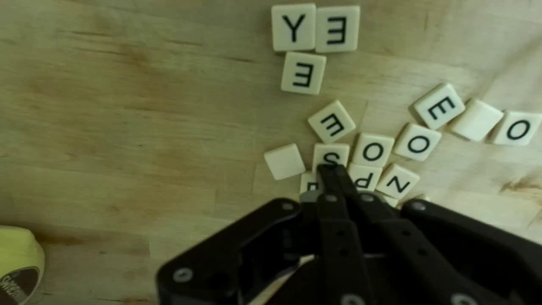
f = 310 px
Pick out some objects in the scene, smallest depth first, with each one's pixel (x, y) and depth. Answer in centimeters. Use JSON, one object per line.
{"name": "white letter tile", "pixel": [294, 26], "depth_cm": 13.4}
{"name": "white letter tile", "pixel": [337, 27], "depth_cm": 13.4}
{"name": "white letter tile", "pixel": [303, 73], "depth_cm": 14.5}
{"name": "white letter tile", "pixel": [441, 105], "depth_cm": 15.3}
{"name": "white letter tile", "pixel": [479, 117], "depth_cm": 15.6}
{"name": "white letter tile", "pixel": [333, 122], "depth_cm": 15.9}
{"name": "white letter tile", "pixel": [516, 128], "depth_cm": 15.9}
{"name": "white letter tile", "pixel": [417, 142], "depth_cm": 16.4}
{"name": "white letter tile", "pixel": [371, 150], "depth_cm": 16.7}
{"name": "white letter tile", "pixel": [286, 161], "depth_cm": 17.3}
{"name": "white letter tile", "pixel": [364, 178], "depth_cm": 17.6}
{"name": "white letter tile", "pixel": [397, 181], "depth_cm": 17.7}

